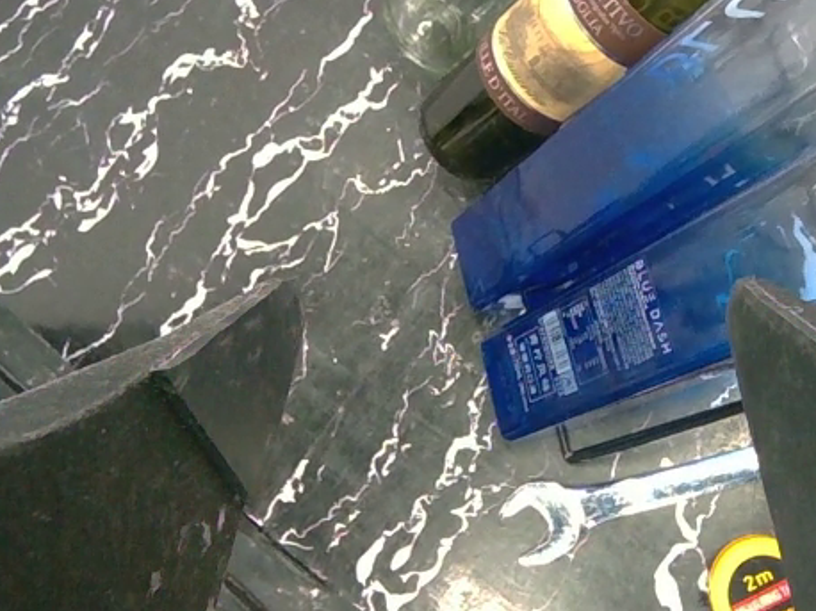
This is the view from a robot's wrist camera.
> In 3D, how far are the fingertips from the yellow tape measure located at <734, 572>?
32.9 cm
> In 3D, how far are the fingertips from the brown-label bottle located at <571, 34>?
25.6 cm
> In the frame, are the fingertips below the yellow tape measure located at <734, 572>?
no
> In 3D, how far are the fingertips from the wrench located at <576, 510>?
33.1 cm
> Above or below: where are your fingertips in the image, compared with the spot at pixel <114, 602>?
above
